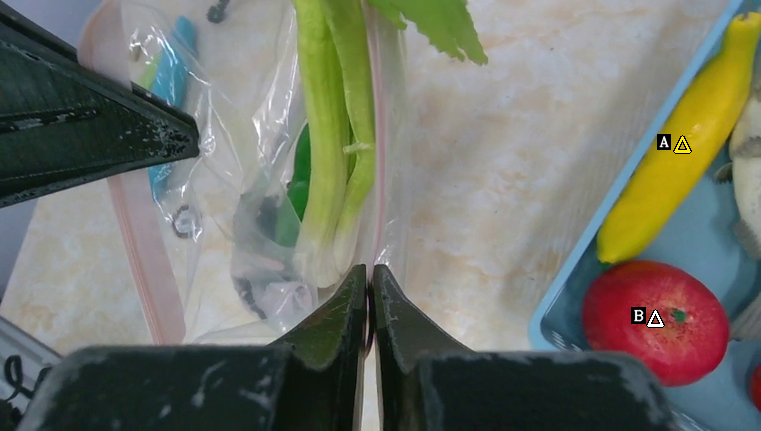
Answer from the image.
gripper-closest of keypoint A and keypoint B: Keypoint B.
